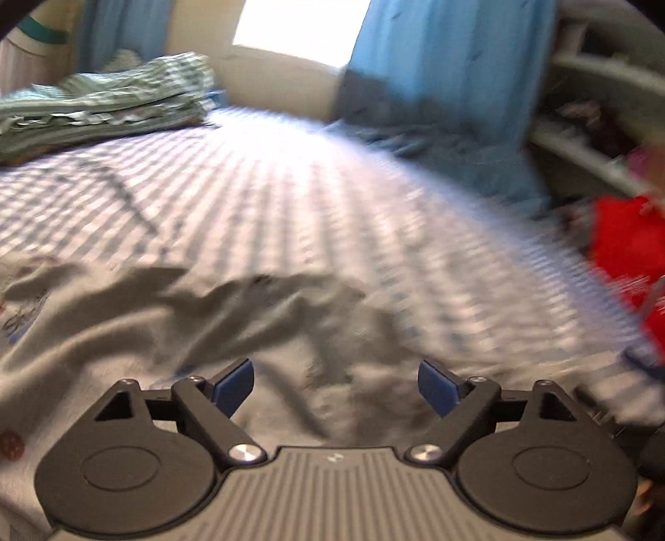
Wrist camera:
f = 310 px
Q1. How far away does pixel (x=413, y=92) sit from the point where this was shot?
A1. 1.140m.

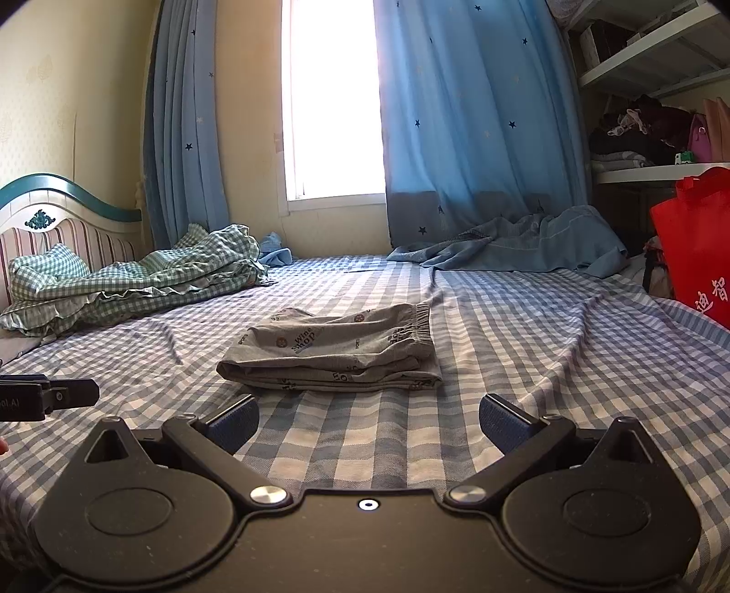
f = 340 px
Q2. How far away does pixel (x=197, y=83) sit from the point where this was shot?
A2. 1.250m.

